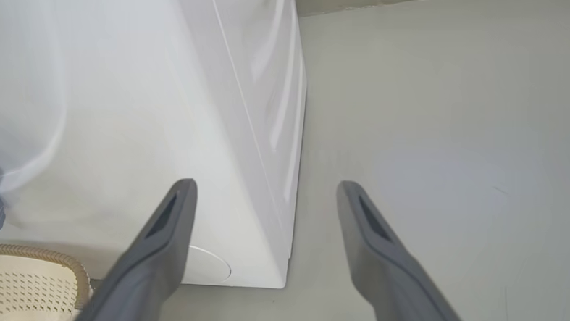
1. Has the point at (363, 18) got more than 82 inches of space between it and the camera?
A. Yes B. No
B.
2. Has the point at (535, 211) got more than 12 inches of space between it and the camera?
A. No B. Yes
B.
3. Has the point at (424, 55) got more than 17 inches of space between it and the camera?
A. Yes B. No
A.
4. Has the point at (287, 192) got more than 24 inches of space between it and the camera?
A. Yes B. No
B.
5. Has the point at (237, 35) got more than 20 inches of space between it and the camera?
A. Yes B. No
B.
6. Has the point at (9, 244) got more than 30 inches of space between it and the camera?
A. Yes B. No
B.
